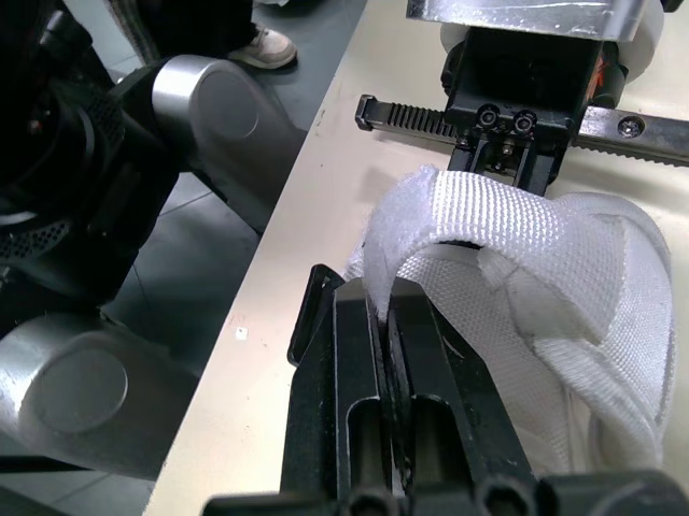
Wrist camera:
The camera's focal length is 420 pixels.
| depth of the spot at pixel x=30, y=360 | 0.255 m. |
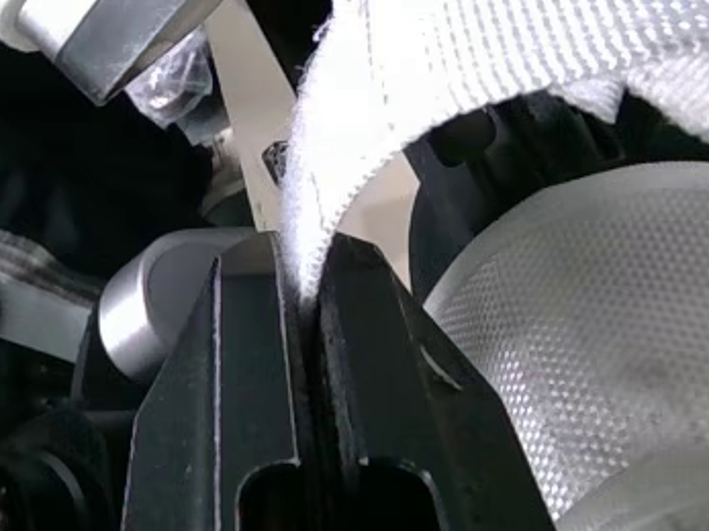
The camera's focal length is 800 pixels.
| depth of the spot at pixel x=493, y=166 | 0.159 m. |
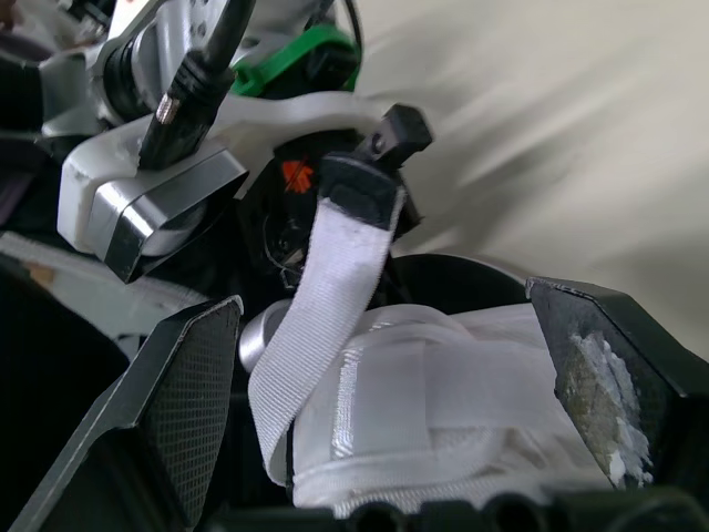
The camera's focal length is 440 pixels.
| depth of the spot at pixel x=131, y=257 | 0.124 m. |
